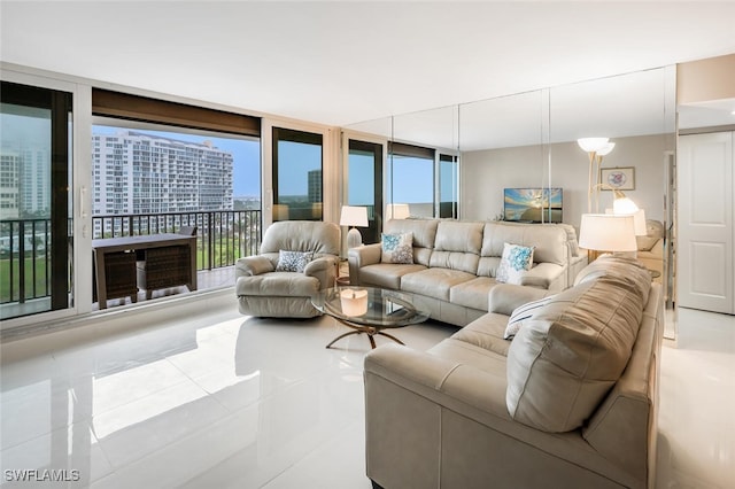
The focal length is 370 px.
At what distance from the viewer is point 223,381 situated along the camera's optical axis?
101 inches

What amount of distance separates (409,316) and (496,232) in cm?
173

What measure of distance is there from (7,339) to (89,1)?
8.78 feet

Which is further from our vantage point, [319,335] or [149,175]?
[149,175]

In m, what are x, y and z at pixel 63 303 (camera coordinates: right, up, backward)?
(-2.80, -0.55, -3.37)

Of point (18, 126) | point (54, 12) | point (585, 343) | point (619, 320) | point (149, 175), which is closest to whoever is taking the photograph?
point (585, 343)

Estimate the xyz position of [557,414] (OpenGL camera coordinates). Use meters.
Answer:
(0.54, -0.48, -1.04)

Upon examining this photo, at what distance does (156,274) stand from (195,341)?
1615mm

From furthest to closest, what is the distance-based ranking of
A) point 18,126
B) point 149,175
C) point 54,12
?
point 149,175, point 18,126, point 54,12

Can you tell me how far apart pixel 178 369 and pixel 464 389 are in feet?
7.66

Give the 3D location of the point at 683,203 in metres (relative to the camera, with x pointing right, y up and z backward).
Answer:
(3.67, 0.47, -4.23)

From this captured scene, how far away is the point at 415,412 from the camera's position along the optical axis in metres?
1.37

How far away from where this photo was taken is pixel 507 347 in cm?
204

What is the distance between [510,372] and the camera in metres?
1.18

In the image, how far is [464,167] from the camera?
4504mm

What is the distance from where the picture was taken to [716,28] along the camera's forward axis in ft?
8.00

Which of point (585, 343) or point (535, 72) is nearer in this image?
point (585, 343)

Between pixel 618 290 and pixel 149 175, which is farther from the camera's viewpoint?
pixel 149 175

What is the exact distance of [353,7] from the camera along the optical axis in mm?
2182

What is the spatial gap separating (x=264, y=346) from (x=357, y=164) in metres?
3.36

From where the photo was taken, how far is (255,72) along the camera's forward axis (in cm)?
327

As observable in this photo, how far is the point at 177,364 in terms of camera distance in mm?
2824

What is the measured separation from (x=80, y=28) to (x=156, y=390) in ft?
8.08
